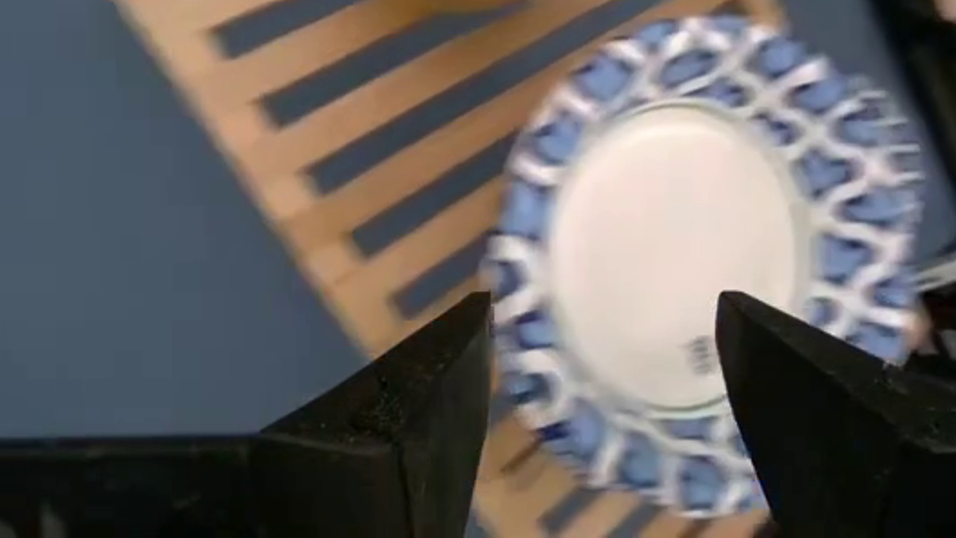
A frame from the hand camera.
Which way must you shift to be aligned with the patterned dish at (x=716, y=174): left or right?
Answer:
Right.
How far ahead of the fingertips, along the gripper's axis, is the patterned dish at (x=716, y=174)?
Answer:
16.3 cm.
